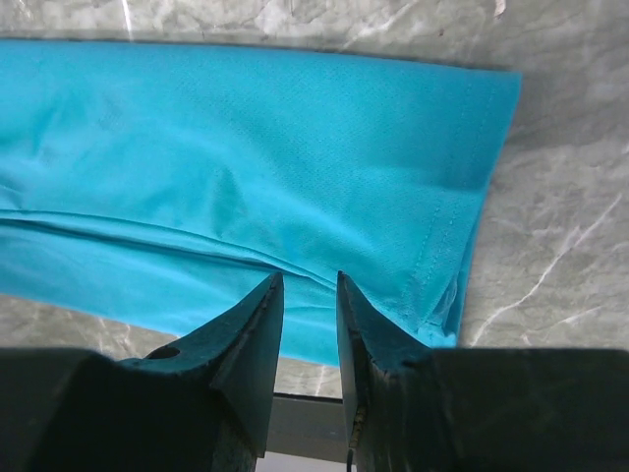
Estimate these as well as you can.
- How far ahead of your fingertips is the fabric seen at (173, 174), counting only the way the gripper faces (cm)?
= 8.4
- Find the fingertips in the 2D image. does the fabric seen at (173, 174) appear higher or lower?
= higher
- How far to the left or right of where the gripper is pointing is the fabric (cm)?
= left 8.0
